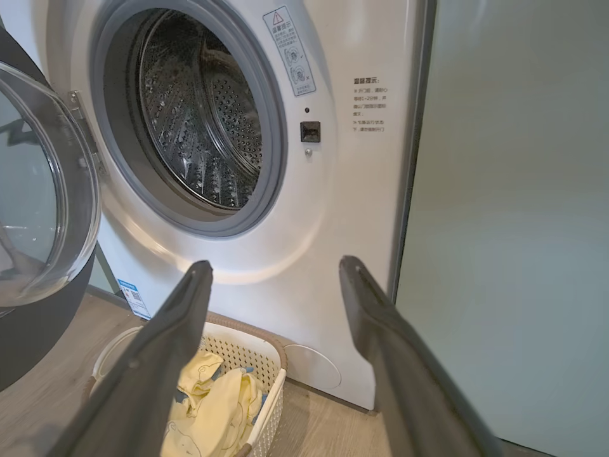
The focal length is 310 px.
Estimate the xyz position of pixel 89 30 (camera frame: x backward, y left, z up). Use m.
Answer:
(-0.367, 0.279, 0.258)

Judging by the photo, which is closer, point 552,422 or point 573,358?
point 573,358

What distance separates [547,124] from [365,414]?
50.5 centimetres

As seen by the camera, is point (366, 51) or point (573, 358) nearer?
point (366, 51)

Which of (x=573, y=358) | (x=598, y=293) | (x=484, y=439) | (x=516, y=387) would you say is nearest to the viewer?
(x=484, y=439)

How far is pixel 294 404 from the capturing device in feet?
1.83

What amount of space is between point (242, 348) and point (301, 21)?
49.3 cm

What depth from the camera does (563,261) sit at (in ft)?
0.94

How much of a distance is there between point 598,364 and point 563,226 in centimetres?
17.0

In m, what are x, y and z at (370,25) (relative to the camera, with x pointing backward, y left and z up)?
(-0.246, -0.051, 0.160)

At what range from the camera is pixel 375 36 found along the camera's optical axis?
249 millimetres

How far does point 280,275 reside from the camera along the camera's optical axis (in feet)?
1.43

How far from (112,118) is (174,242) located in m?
0.22

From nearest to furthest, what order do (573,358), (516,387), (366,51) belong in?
(366,51), (573,358), (516,387)

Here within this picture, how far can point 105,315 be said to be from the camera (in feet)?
2.59

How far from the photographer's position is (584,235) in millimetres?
271

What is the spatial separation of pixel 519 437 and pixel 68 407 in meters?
0.77

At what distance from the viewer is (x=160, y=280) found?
23.00 inches

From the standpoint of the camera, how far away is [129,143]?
1.546 ft

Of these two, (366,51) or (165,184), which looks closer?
(366,51)

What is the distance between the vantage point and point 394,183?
1.007 feet

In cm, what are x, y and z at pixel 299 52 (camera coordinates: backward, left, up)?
(-29.0, 0.6, 16.6)

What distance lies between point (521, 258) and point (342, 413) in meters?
0.41
